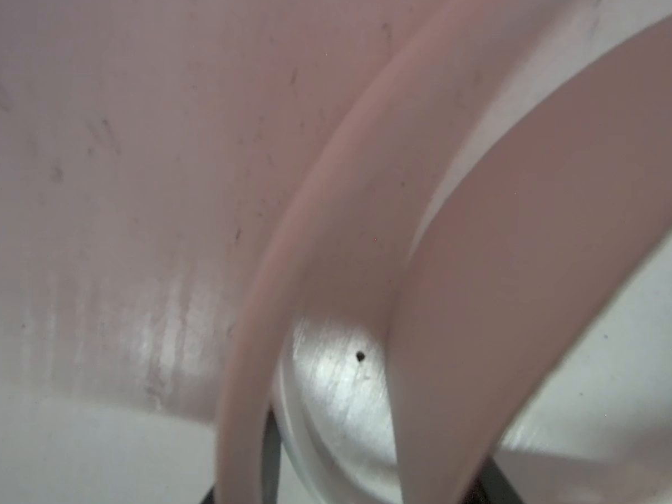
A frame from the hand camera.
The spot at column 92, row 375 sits 9.1 centimeters from the camera.
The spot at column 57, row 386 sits 9.1 centimeters from the camera.
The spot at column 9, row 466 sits 9.8 centimeters from the camera.
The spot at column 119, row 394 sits 9.3 centimeters from the camera.
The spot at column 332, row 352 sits 9.5 centimeters from the camera.
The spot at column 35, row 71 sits 6.6 centimeters from the camera.
